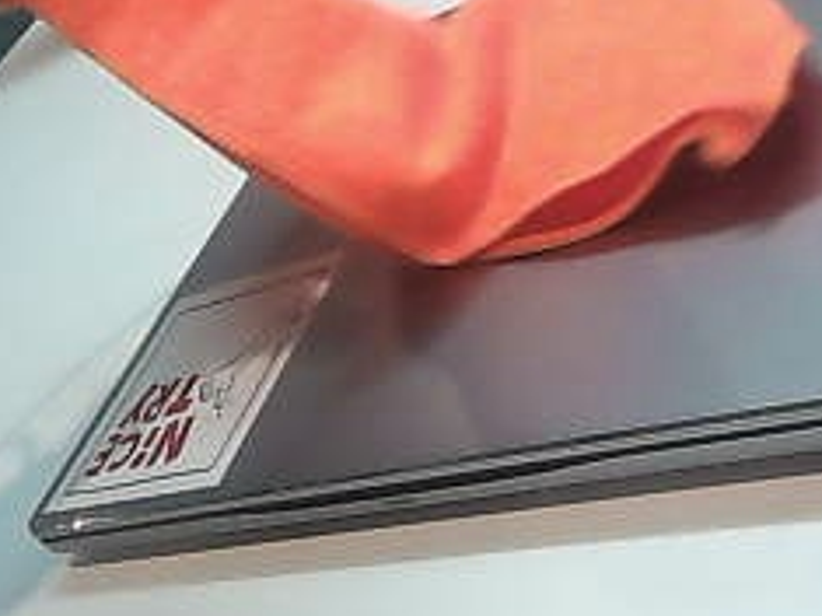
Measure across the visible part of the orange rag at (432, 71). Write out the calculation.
Real size: about 19.4 cm
Opposite edges: (47, 20), (772, 117)
Size in pixels = sqrt((772 - 47)^2 + (117 - 20)^2) = 731 px
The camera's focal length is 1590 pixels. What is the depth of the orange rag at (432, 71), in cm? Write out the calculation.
Depth = focal length * real size / size in pixels = 1590 * 19.4 / 731 = 42.2 cm
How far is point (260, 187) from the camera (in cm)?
58.9
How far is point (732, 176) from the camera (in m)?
0.382
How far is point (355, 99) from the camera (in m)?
0.432
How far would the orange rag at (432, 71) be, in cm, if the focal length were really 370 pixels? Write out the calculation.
Depth = focal length * real size / size in pixels = 370 * 19.4 / 731 = 9.8 cm
